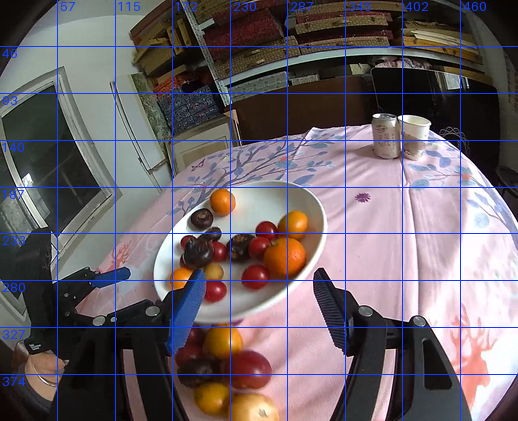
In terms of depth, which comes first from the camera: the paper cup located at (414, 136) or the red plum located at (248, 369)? Pretty sure it's the red plum.
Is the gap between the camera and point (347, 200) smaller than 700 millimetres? yes
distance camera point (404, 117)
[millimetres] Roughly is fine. Approximately 299 millimetres.
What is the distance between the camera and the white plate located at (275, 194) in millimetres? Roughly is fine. Its depth is about 334 millimetres.
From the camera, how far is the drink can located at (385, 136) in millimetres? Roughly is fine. About 322 millimetres from the camera.
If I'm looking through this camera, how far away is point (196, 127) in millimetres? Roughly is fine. The depth is 1255 millimetres.
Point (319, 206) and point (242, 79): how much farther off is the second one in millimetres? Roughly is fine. It's 771 millimetres deeper.
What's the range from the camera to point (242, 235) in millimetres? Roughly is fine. 271 millimetres, roughly.
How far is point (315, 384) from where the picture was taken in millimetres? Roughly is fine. Point (315, 384) sits about 126 millimetres away.
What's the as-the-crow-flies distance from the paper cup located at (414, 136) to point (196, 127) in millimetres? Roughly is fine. Approximately 1326 millimetres.
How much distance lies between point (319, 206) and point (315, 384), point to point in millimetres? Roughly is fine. That's roughly 207 millimetres.
